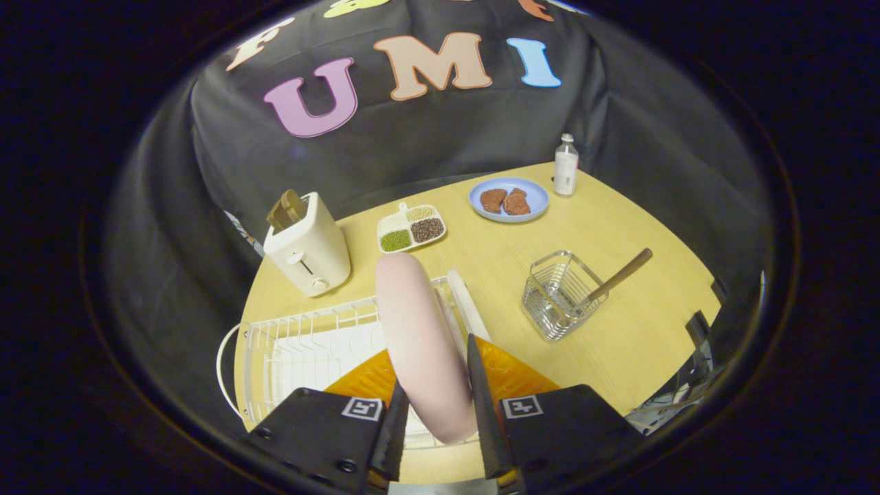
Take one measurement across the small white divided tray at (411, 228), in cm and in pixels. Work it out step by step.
True size: about 16.8 cm
Edges: (377, 235), (439, 215)
Size in pixels = sqrt((439 - 377)^2 + (235 - 215)^2) = 65 px
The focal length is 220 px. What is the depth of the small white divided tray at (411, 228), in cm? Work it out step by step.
Depth = focal length * true size / size in pixels = 220 * 16.8 / 65 = 56.9 cm
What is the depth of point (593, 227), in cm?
45.2
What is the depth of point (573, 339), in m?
0.280
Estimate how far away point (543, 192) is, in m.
0.547
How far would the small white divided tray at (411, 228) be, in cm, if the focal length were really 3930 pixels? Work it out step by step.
Depth = focal length * true size / size in pixels = 3930 * 16.8 / 65 = 1015.8 cm
